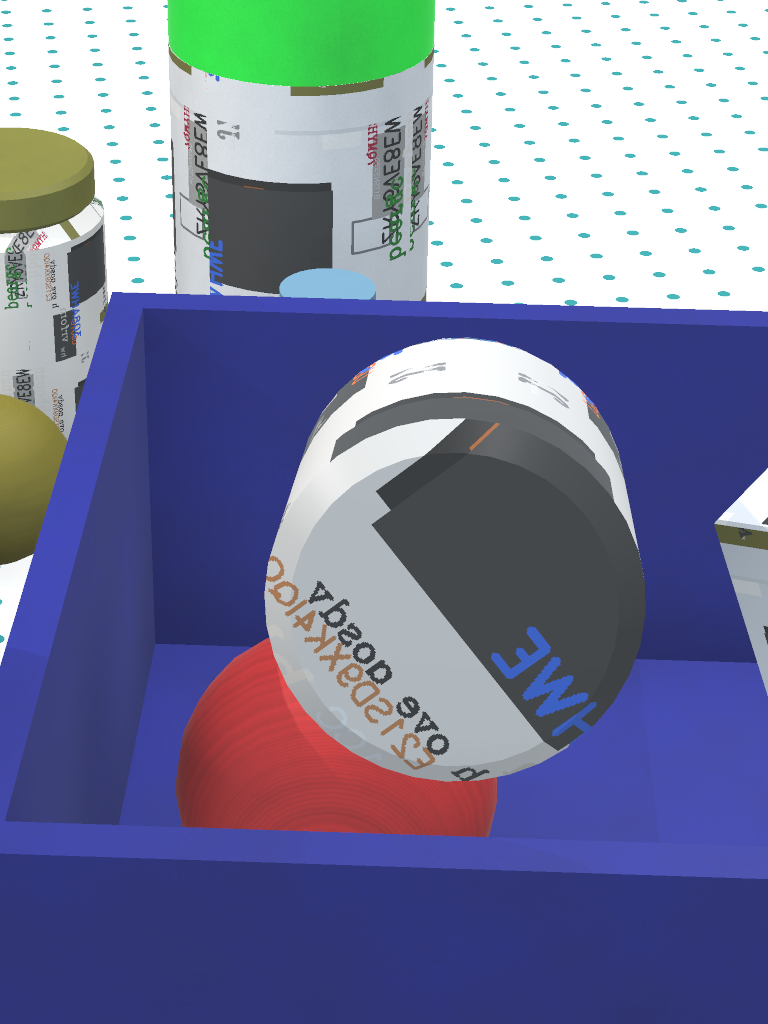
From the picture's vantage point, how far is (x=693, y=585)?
0.724 meters

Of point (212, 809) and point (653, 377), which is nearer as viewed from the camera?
point (212, 809)

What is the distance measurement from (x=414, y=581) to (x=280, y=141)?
0.285m

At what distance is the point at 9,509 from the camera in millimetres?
753

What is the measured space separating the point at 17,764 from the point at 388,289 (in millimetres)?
334

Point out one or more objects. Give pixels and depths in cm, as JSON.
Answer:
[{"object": "jar", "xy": [457, 564], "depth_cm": 50.1}]

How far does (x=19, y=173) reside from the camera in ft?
2.646

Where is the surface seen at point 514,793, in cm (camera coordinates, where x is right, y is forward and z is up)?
(3.8, 67.8, -8.1)

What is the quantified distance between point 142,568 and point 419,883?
0.828 feet

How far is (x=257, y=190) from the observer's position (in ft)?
2.498

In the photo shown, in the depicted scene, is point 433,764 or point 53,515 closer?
point 433,764

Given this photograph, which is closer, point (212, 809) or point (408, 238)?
point (212, 809)

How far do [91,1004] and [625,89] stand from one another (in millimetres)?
788

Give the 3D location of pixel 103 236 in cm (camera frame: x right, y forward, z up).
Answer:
(-9.9, 83.0, 9.7)

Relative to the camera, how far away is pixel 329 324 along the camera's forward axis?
683 mm

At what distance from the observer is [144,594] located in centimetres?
70.7

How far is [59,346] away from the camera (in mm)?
823

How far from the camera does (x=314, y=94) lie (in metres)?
0.743
